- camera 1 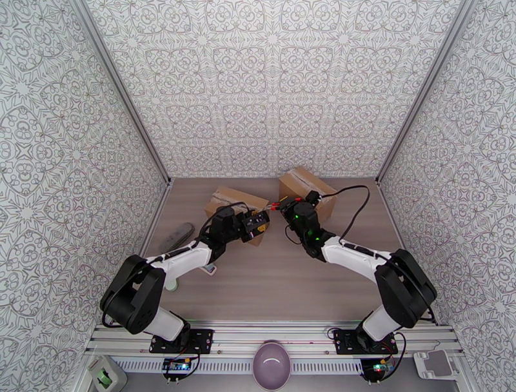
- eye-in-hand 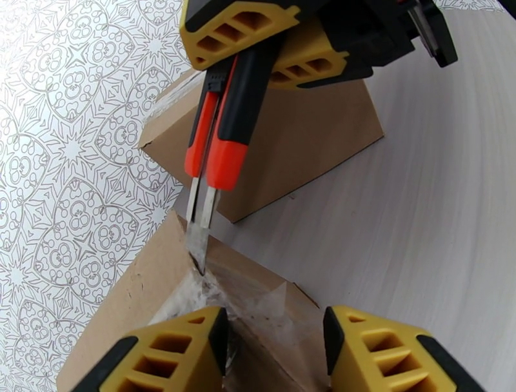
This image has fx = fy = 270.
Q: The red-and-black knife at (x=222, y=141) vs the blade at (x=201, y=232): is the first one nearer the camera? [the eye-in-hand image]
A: Yes.
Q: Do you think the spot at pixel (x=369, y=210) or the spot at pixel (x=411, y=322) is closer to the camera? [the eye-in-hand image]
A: The spot at pixel (x=411, y=322).
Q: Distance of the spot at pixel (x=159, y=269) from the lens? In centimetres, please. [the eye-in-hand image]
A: 13.3 cm.
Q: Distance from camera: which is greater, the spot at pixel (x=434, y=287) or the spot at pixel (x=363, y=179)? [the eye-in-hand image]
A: The spot at pixel (x=363, y=179).
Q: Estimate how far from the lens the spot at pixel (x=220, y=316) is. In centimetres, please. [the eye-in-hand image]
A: 7.9 cm.
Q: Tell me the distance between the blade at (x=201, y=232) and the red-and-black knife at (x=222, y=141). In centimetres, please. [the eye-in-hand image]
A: 4.7 cm.
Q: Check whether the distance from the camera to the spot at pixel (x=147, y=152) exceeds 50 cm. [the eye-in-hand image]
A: No.
